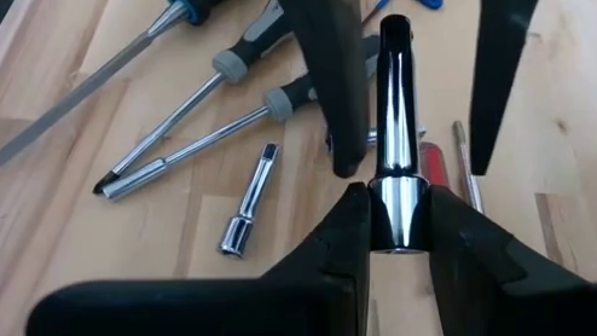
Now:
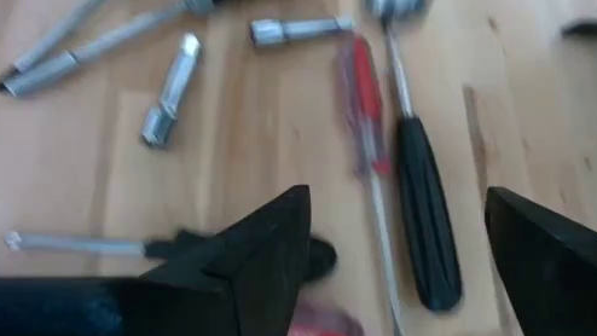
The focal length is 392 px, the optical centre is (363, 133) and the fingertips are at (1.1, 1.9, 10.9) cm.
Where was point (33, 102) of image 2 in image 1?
[124, 205]
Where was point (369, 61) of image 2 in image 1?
[441, 166]
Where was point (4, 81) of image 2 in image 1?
[102, 186]
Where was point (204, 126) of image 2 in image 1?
[277, 231]
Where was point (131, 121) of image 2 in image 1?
[209, 226]
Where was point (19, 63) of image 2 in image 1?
[117, 168]
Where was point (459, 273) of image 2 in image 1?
out of view
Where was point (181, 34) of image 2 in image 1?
[262, 138]
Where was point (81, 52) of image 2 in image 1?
[170, 156]
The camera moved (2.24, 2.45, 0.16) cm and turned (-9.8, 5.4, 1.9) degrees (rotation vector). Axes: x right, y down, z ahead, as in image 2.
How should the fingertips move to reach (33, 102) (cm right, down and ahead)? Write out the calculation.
In image 1: (124, 205)
Lens distortion: small
With the camera's turn undone = (124, 205) rotated by (9.8, -5.4, -1.9) degrees = (77, 148)
Disparity in y = 148 − 102 = 46 px
Pixels from centre = 148 − 133 = 15 px
Depth = (focal length × move down − pixels from centre × move ahead) ÷ disparity = (392 × 2.45 − 15 × 0.16) ÷ 46 = (960.4 − 2.4) ÷ 46 = 958 ÷ 46 = 20.8 cm
Right of the camera ≈ -17.7 cm
Down from the camera ≈ -1.7 cm
From the fingertips = (right, down, depth) − fingertips = (-17.7, -1.7, 20.8) − (1.1, 1.9, 10.9) = (-18.8, -3.6, 9.9) cm
Between the fingers? no
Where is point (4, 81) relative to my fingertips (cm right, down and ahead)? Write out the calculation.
In image 1: (102, 186)
Lens distortion: small
With the camera's turn undone = (102, 186) rotated by (9.8, -5.4, -1.9) degrees = (49, 130)
Disparity in y = 130 − 81 = 49 px
Pixels from centre = 130 − 133 = -3 px
Depth = (focal length × move down − pixels from centre × move ahead) ÷ disparity = (392 × 2.45 − (-3) × 0.16) ÷ 49 = (960.4 − (-0.48)) ÷ 49 = 960.88 ÷ 49 = 19.6 cm
Right of the camera ≈ -18.2 cm
Down from the camera ≈ -2.6 cm
From the fingertips = (right, down, depth) − fingertips = (-18.2, -2.6, 19.6) − (1.1, 1.9, 10.9) = (-19.3, -4.5, 8.7) cm
Between the fingers? no
